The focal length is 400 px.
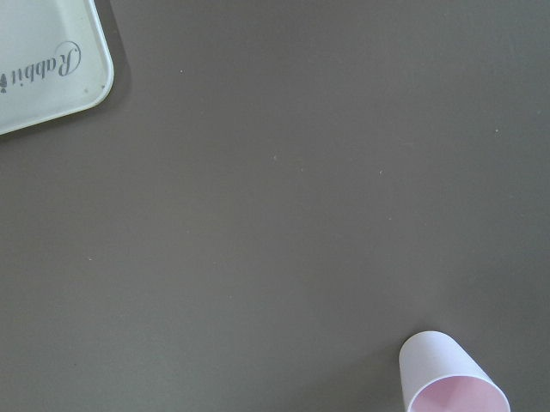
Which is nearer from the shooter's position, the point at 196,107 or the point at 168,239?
the point at 196,107

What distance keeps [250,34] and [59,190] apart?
0.763 ft

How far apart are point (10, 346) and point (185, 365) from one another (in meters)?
0.192

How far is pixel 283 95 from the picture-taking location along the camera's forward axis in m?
0.349

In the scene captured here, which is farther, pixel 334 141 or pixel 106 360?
pixel 106 360

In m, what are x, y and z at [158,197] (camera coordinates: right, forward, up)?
(-0.110, 0.378, 0.010)

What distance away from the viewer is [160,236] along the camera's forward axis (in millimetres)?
385

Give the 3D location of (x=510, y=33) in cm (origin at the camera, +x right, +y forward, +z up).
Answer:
(19.1, 32.3, 14.2)

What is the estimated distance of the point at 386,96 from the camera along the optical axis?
34.1 cm

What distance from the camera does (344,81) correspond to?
0.342m

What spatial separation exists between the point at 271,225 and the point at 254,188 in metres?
0.038

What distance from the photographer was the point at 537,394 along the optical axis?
383mm

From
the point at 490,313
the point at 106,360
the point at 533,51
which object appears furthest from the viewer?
the point at 106,360

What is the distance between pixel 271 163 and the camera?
362mm

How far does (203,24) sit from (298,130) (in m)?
0.123

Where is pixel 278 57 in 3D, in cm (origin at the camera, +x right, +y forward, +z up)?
(0.3, 34.3, 13.0)

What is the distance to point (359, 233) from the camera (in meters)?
0.367

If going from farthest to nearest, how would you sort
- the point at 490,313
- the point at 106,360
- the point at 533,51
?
the point at 106,360, the point at 490,313, the point at 533,51

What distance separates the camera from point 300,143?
14.01 inches

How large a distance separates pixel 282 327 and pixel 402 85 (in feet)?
0.817

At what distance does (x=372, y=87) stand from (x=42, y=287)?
0.376 meters

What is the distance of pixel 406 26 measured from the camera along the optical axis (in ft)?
1.080

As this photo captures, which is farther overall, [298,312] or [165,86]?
[298,312]
